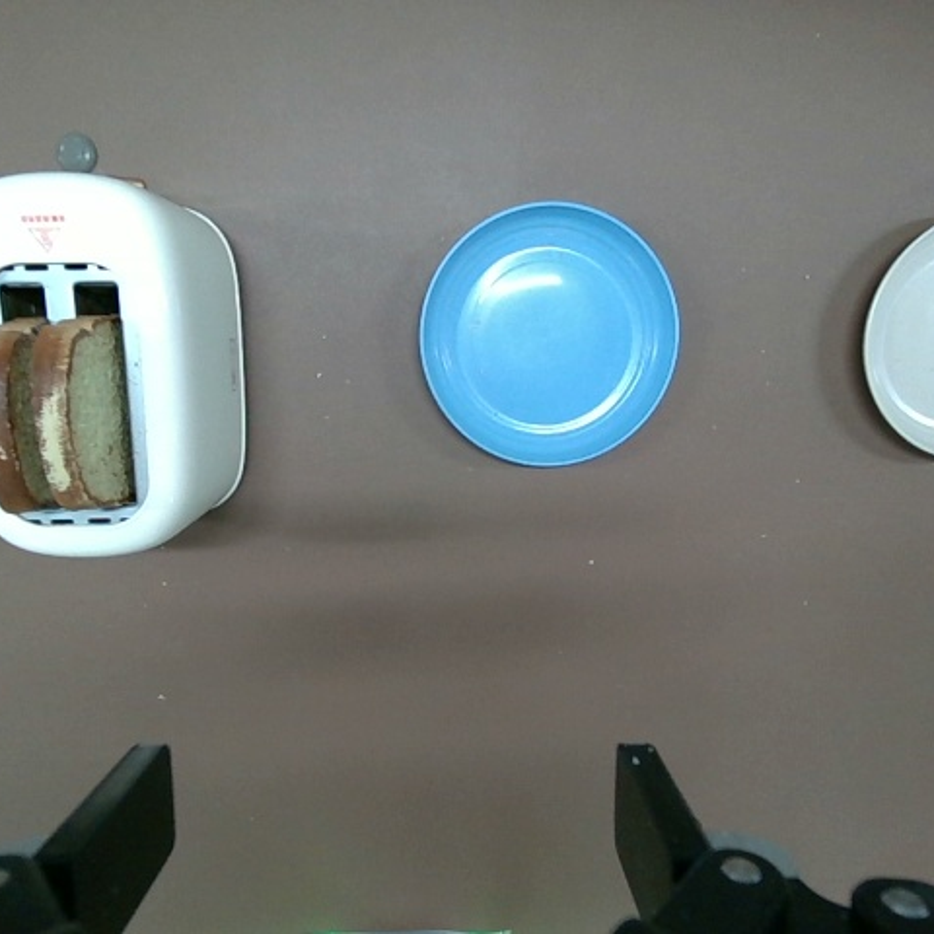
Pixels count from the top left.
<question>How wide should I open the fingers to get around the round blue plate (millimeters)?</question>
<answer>197mm.</answer>
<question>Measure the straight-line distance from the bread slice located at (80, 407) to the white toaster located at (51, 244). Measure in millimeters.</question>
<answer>99mm.</answer>
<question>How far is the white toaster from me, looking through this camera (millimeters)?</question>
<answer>415mm.</answer>
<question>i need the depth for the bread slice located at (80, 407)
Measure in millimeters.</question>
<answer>393mm.</answer>
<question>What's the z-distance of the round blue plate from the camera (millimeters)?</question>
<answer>587mm.</answer>
